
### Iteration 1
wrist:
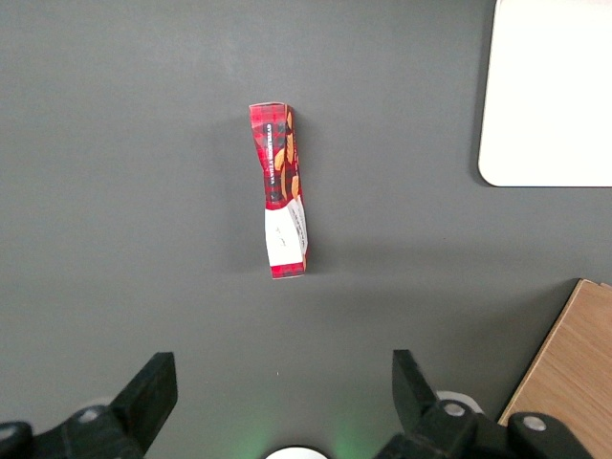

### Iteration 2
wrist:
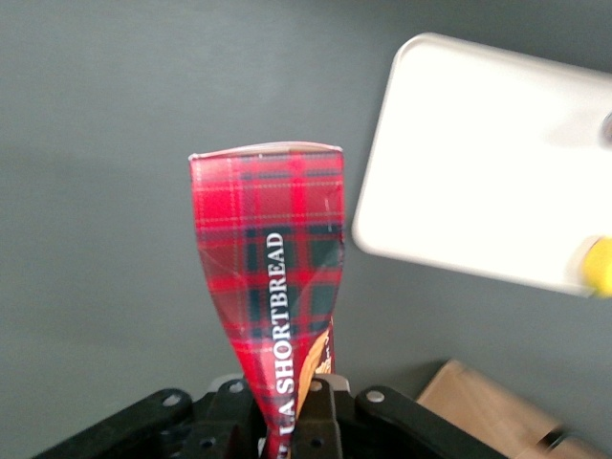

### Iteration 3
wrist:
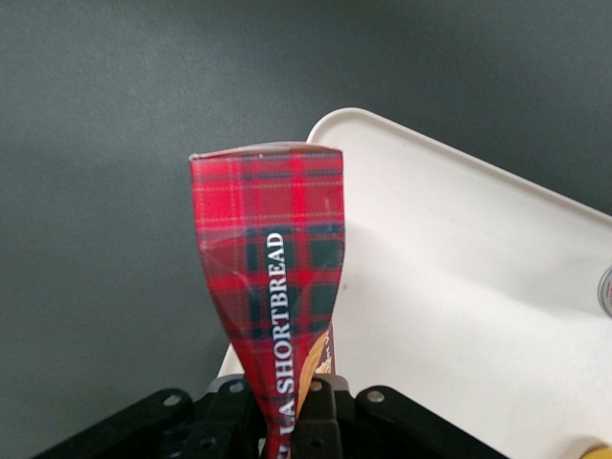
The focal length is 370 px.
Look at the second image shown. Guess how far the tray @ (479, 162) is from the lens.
The camera is separated from the tray @ (479, 162) by 468 millimetres.
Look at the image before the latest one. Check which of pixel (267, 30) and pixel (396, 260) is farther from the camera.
As for pixel (267, 30) and pixel (396, 260), the farther away is pixel (396, 260).
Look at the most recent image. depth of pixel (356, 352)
In camera coordinates, pixel (356, 352) has a depth of 298 millimetres.
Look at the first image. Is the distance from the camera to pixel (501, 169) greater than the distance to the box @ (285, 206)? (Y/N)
Y.
